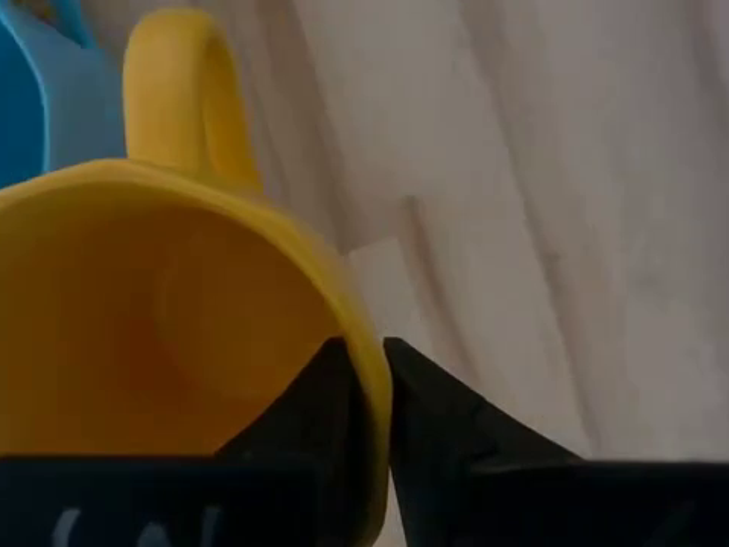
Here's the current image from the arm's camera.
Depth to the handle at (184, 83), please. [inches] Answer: Depth: 3.3 inches.
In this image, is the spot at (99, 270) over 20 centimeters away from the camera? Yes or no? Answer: No.
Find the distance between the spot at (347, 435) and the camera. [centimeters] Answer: Close to 7.5 centimeters.
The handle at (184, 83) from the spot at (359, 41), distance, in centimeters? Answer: Roughly 30.4 centimeters in a straight line.
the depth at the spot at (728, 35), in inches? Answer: Somewhere near 13.2 inches.
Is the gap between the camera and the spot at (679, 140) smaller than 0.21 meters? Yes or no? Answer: No.
